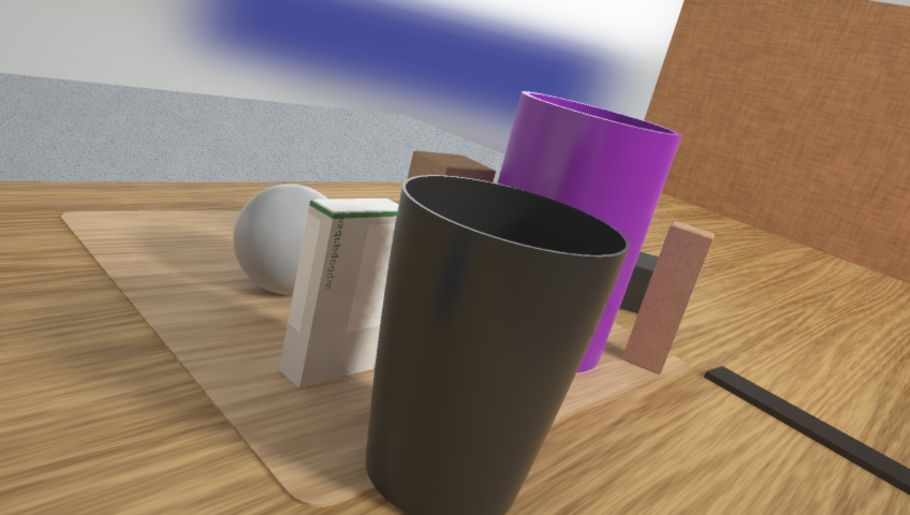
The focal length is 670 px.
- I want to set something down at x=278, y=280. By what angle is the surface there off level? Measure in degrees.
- 61°
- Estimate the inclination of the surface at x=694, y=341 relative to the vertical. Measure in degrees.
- 90°
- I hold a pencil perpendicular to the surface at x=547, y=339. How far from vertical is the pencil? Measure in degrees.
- 87°
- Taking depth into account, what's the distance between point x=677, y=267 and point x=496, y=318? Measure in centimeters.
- 20.1 cm
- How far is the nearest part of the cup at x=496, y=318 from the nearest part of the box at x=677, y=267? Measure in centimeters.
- 13.2 cm
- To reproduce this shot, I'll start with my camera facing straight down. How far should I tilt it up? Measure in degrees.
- 72°
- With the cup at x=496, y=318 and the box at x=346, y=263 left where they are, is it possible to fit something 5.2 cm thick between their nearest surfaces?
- no
